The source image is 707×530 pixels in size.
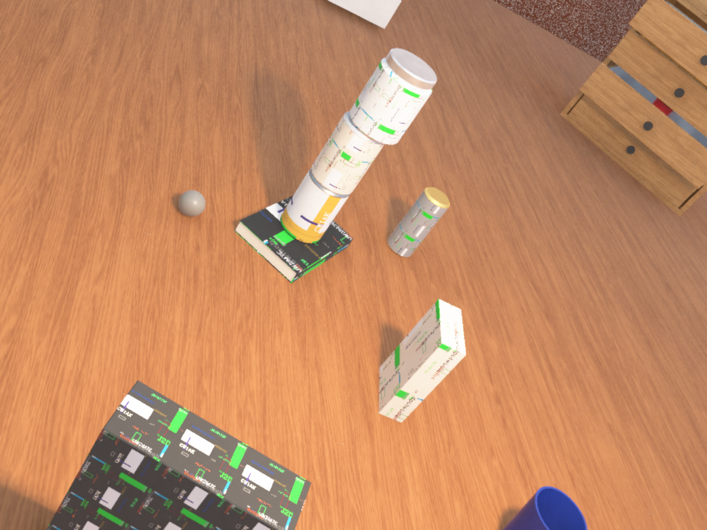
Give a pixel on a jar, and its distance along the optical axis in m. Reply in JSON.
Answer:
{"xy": [392, 96], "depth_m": 1.022}

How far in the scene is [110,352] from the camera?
880 mm

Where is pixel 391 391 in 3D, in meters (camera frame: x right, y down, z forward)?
(0.052, 0.176, 1.035)

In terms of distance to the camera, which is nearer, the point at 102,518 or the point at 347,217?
the point at 102,518

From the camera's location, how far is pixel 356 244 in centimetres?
131.7

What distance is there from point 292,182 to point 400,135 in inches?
13.00

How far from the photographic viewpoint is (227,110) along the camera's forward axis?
141.1cm

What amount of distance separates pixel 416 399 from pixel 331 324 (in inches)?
7.28

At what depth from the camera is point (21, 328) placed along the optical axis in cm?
84.0

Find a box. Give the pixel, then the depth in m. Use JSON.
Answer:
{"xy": [421, 360], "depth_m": 0.987}

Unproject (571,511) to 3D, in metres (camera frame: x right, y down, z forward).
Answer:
(0.282, 0.319, 0.962)

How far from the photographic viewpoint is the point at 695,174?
2214mm

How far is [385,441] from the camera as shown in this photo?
3.317 ft

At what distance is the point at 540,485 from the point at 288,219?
559mm

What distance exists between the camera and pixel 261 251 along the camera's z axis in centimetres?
115.4

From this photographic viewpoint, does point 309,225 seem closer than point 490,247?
Yes

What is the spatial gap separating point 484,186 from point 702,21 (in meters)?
1.251

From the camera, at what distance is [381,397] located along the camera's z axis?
1058mm

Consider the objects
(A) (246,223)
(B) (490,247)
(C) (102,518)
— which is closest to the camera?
(C) (102,518)
